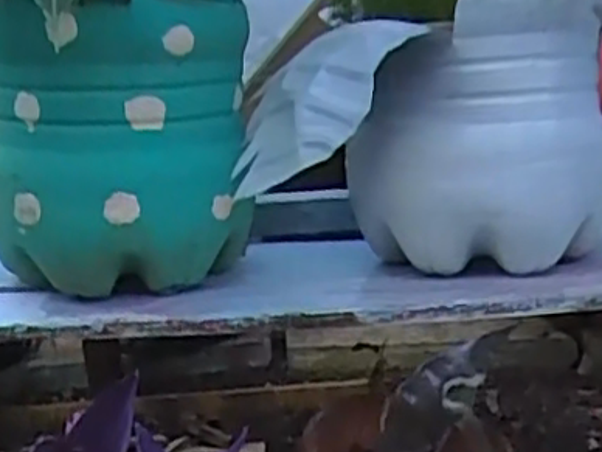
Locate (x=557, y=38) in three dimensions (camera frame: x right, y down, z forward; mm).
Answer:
(203, -148, 747)

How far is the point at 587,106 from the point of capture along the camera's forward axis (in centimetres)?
79.8

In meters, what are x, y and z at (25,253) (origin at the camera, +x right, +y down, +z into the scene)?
(-0.234, 0.024, 0.795)

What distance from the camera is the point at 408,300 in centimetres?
78.7

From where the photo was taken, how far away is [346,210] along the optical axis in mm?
1032

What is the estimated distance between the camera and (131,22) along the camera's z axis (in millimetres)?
722

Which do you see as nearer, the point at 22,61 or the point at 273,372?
the point at 22,61

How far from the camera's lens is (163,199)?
0.773m

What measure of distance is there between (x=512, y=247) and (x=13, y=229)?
0.427 meters

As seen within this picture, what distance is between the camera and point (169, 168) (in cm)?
76.9

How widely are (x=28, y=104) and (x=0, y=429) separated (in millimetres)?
616

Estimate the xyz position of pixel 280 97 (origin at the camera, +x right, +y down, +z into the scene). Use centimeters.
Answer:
(-1.8, -10.9, 79.7)

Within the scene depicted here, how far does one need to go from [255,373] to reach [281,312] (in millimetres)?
565

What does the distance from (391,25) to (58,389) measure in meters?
0.830

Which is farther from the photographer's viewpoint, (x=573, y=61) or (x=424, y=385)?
(x=573, y=61)

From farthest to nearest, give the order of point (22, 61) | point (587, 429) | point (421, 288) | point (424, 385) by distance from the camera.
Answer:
point (587, 429)
point (421, 288)
point (22, 61)
point (424, 385)

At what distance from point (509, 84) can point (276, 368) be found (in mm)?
666

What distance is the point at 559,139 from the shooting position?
2.574 feet

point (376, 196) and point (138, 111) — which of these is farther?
point (376, 196)

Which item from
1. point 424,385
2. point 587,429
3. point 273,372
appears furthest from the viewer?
point 273,372

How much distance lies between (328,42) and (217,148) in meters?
0.132

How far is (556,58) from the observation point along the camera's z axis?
2.477ft

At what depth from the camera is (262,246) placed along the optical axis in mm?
1003
